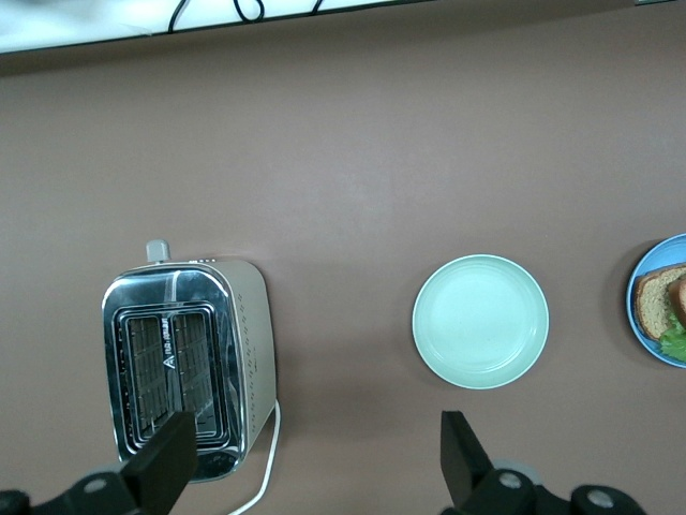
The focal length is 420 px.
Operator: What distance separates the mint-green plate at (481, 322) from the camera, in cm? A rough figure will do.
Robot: Its depth is about 62 cm.
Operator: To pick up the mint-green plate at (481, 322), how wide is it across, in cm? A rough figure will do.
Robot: Best guess: 20 cm.
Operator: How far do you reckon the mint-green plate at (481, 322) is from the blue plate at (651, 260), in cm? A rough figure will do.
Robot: They're about 26 cm apart.
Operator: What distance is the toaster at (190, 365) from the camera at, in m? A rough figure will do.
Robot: 0.48 m or so.
